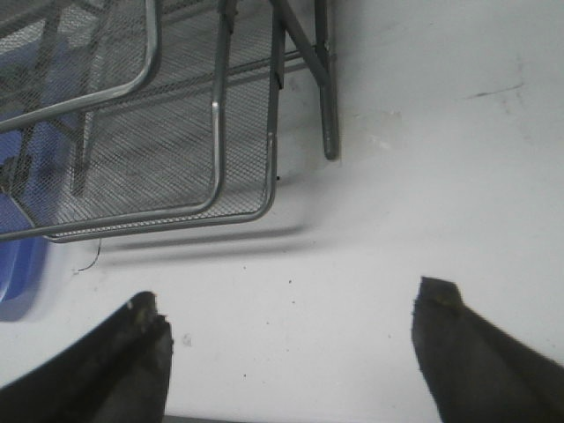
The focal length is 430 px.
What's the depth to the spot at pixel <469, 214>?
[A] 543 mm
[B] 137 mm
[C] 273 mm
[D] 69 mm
C
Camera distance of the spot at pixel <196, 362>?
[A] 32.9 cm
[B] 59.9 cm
A
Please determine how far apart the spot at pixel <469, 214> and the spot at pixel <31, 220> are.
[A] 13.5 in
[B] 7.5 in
A
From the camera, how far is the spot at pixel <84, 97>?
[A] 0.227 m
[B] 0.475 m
A
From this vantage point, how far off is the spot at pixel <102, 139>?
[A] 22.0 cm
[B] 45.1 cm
B
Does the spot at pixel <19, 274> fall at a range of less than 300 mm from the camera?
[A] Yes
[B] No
B
